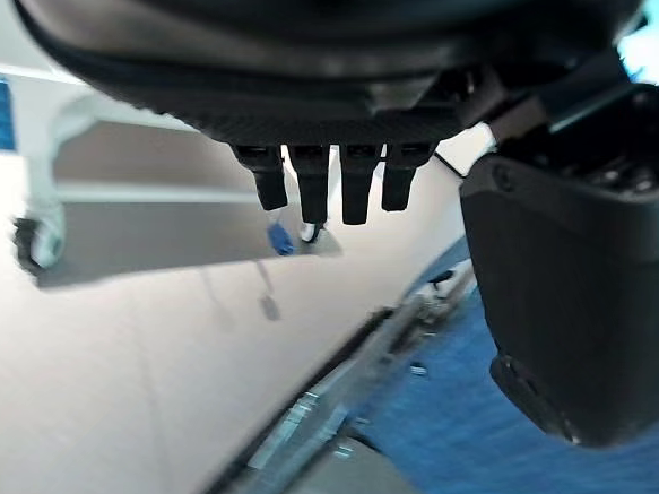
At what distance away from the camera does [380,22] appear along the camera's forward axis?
0.044 metres

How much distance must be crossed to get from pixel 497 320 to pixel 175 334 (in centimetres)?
71.8

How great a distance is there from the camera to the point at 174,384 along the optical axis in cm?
63.2

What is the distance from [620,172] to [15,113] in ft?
1.955

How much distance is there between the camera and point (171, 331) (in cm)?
68.5

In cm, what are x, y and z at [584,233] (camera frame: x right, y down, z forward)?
(3.3, -0.2, 4.4)

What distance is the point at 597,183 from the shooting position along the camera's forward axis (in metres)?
0.042

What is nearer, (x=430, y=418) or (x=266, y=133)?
(x=266, y=133)

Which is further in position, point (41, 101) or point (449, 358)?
point (41, 101)

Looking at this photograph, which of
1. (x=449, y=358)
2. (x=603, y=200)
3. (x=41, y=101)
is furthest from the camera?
(x=41, y=101)

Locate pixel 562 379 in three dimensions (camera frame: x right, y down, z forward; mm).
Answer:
(43, 24, 62)

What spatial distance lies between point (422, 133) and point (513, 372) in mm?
56

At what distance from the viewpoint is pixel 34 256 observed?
0.612 m

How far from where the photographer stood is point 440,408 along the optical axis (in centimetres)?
30.2

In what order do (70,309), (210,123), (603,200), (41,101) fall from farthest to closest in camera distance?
(70,309)
(41,101)
(210,123)
(603,200)

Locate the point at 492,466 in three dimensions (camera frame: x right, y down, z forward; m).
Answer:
(0.137, 0.185, 0.282)

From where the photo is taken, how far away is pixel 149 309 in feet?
2.256

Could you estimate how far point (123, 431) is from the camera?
55.6cm

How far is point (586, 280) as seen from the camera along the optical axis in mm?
47

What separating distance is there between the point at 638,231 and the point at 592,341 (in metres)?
0.021

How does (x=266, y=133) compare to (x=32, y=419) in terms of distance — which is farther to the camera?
(x=32, y=419)

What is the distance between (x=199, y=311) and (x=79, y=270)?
0.220 meters
